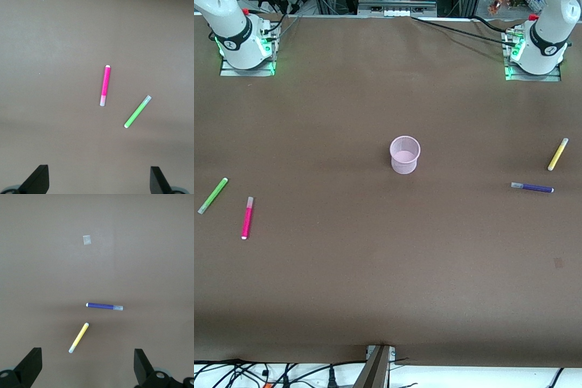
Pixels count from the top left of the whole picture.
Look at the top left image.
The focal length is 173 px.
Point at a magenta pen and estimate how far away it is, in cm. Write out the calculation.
Pixel: (104, 86)
Endpoints: (102, 106), (108, 65)
Size in pixels = sqrt((108 - 102)^2 + (106 - 65)^2) = 41 px
Real size ≈ 13.4 cm
Distance = focal length * real size / size in pixels = 173 * 13.4 / 41 = 56.5 cm
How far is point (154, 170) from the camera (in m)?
0.138
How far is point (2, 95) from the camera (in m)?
0.573
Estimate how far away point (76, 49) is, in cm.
54.6
